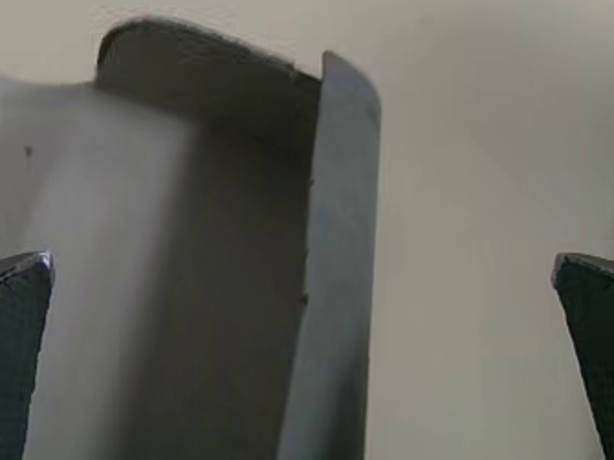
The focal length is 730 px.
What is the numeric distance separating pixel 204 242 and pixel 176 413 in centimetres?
3.4

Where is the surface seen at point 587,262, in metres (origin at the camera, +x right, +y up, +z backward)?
(0.036, -0.004, -0.096)

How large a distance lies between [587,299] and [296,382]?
0.039 meters

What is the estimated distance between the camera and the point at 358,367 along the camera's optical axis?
0.096m

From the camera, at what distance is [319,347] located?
94 mm

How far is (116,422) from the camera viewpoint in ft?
0.353

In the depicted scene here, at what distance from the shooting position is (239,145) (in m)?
0.149

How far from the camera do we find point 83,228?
125 millimetres

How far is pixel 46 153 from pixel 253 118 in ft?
0.138

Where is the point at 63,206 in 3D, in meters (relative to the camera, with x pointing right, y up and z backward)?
(-0.044, 0.004, -0.126)

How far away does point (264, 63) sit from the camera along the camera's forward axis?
137mm

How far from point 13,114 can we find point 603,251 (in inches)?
5.08

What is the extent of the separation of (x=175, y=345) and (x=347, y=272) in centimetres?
3.4

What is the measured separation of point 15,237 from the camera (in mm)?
120

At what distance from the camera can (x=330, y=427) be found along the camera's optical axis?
0.088m

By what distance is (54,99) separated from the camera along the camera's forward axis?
5.43 inches

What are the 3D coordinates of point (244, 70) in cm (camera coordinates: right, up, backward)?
(-1.2, 3.1, -13.9)
